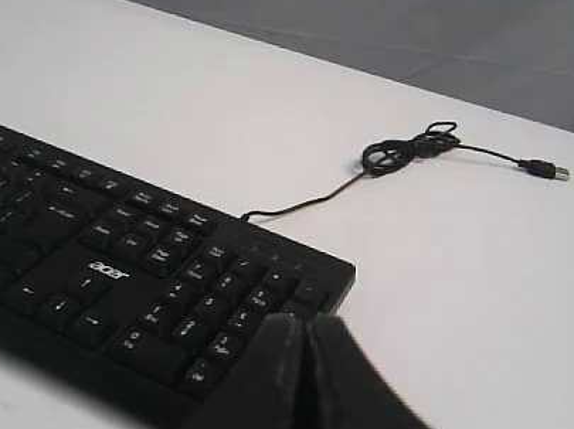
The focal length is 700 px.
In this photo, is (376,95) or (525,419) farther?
(376,95)

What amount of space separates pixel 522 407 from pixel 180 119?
341mm

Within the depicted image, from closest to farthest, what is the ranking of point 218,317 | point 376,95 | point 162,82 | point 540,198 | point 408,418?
1. point 408,418
2. point 218,317
3. point 540,198
4. point 162,82
5. point 376,95

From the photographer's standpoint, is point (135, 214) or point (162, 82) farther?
point (162, 82)

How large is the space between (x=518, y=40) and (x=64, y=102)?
77.7cm

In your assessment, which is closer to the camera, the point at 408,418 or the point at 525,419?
the point at 408,418

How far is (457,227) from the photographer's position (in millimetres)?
501

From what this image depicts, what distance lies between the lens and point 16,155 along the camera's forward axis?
0.443 metres

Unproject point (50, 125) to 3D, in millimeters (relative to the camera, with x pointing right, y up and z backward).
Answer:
(-178, 67, -530)

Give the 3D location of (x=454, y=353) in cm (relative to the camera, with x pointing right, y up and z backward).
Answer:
(9.4, -7.8, -39.3)

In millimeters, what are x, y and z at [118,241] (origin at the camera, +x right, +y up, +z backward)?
(-94, -15, -391)

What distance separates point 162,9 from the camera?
4.022 feet

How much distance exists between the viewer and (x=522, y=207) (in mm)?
537

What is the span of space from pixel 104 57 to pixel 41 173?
0.250 metres

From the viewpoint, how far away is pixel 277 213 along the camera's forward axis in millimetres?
478

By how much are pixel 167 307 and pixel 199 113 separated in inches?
10.39

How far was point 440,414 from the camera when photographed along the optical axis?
13.97 inches

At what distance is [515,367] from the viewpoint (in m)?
0.391

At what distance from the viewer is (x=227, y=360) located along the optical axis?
33.2cm

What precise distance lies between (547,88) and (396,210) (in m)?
0.711

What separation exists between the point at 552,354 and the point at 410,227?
131 millimetres

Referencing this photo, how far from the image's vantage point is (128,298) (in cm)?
35.9

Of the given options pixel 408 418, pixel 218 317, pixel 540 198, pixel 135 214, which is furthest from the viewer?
pixel 540 198
